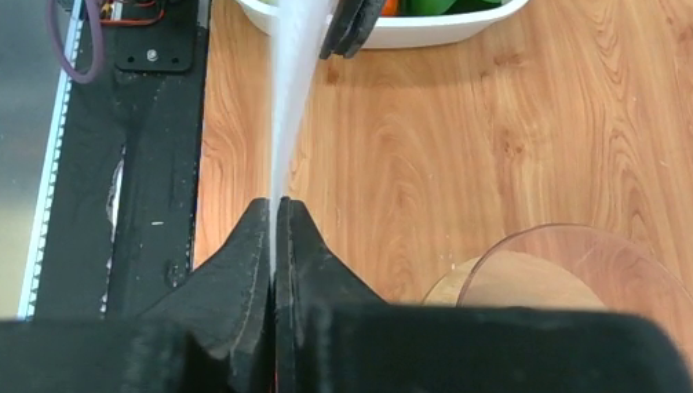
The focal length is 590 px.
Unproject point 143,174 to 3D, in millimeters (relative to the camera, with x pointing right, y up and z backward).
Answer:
(-171, 18, -483)

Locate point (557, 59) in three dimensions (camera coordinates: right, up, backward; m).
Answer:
(0.197, 0.130, -0.574)

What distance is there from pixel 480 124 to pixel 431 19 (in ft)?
0.375

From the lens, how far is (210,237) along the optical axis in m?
0.479

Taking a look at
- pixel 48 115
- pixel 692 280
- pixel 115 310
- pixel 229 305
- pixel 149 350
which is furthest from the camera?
pixel 692 280

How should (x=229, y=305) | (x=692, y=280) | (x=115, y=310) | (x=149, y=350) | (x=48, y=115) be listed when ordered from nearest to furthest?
(x=149, y=350)
(x=229, y=305)
(x=115, y=310)
(x=48, y=115)
(x=692, y=280)

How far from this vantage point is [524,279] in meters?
0.357

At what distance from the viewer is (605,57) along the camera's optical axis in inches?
22.94

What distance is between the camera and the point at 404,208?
51.0 cm

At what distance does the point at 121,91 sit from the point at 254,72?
120mm

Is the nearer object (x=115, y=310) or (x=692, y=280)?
(x=115, y=310)

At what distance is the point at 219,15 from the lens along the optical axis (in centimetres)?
54.2

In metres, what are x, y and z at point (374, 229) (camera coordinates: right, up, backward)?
(0.021, -0.027, -0.501)

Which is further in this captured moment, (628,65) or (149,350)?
(628,65)

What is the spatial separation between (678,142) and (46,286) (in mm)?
557

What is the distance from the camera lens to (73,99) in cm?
49.3

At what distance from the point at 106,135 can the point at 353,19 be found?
413 millimetres

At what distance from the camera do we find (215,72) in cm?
52.4

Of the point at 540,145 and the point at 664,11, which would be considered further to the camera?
the point at 664,11

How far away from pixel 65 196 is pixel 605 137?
475mm

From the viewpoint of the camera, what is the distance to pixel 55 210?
1.520 ft

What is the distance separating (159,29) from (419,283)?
1.052ft

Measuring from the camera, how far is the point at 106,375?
32mm
